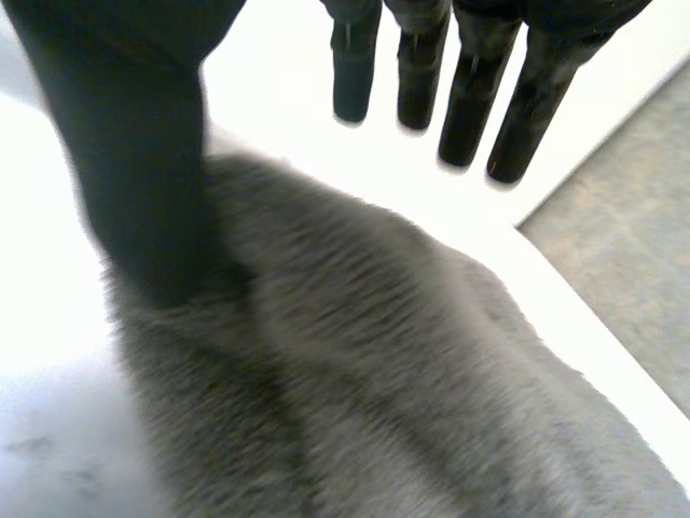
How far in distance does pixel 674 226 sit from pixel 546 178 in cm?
21.5

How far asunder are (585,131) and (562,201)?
13.1 centimetres

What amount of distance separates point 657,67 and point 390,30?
45.9cm

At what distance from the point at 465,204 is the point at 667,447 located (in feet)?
1.381

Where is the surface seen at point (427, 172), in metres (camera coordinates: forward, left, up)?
(0.713, -0.144, 0.140)

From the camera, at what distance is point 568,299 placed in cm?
64.8

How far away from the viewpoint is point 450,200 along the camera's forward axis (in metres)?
0.689

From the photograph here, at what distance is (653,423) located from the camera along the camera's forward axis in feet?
1.563

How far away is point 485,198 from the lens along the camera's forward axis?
30.09 inches

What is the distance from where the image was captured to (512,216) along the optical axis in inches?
31.88

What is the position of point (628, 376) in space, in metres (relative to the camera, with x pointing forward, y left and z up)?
(0.539, -0.367, -0.154)

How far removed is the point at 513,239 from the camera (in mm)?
746

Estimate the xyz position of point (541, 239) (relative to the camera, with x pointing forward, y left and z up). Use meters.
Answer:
(0.798, -0.378, 0.031)

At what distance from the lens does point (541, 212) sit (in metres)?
0.819

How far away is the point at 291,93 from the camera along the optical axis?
23.42 inches

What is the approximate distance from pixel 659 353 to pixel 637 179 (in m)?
0.284

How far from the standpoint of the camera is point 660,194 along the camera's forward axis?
65.3 cm

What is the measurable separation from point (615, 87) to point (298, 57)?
518 millimetres
